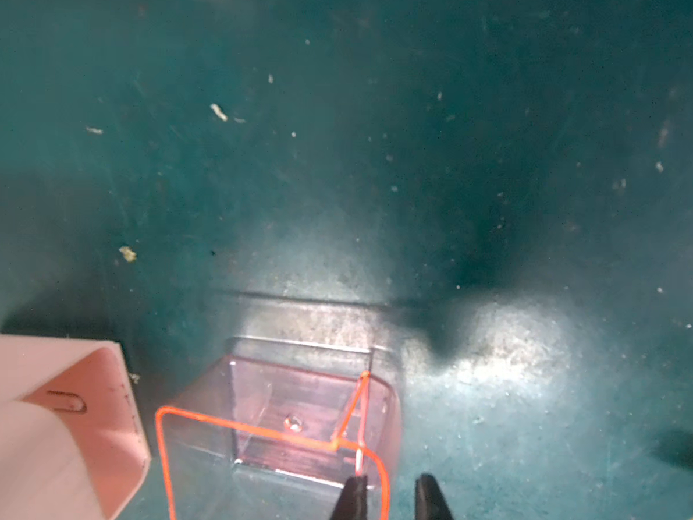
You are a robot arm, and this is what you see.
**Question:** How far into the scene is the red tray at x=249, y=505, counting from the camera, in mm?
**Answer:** 148 millimetres

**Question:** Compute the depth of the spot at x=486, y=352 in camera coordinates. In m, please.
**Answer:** 0.110 metres

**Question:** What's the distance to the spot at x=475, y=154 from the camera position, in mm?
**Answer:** 96 millimetres

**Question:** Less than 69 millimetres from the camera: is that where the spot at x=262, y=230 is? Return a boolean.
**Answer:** false

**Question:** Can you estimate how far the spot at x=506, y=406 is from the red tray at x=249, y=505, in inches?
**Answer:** 4.0 inches

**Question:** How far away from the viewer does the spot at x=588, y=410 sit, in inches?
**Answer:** 4.3 inches

